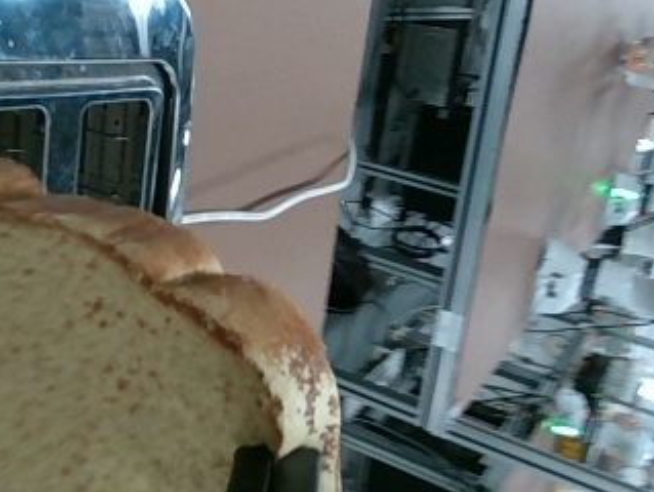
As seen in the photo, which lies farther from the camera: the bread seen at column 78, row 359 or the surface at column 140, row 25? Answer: the surface at column 140, row 25
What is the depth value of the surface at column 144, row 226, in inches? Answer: 7in
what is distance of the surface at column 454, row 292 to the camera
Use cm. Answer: 156cm
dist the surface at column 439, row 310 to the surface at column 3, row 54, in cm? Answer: 140cm
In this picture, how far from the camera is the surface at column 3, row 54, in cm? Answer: 24cm
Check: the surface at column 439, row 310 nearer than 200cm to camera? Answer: yes
